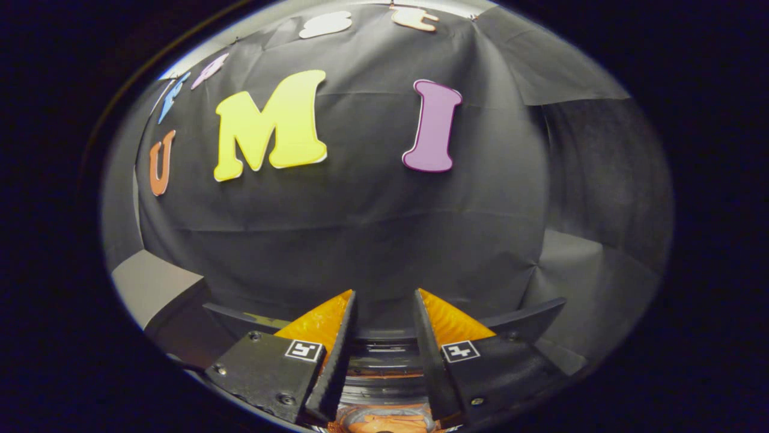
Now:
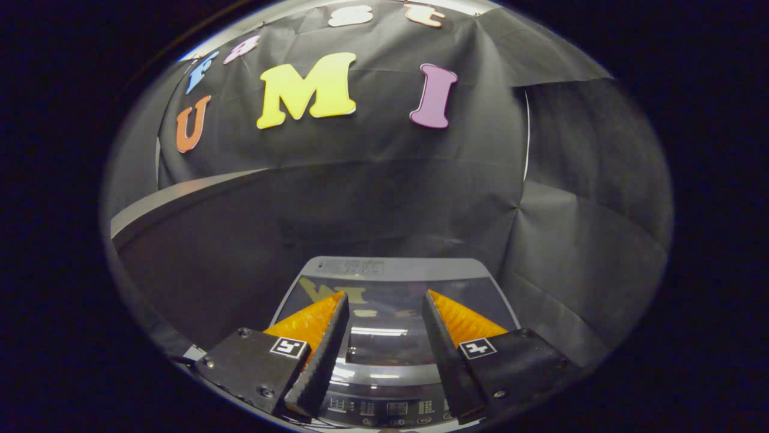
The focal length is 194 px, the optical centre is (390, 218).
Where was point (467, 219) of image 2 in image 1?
[475, 279]
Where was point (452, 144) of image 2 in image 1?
[457, 190]
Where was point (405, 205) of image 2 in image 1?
[401, 271]
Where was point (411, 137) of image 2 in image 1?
[406, 186]
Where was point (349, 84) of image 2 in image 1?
[317, 117]
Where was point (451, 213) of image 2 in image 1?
[456, 274]
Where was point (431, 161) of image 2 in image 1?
[431, 217]
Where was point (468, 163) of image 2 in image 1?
[476, 215]
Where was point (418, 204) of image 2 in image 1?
[417, 269]
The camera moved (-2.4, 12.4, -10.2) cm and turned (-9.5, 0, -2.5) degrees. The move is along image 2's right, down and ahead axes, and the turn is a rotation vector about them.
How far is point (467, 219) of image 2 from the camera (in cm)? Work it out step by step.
Same point in image 1: (475, 279)
Lens distortion: too large to triangulate
Depth ≈ 61.2 cm
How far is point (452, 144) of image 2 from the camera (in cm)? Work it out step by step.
Same point in image 1: (457, 190)
Lens distortion: too large to triangulate
Depth ≈ 53.6 cm
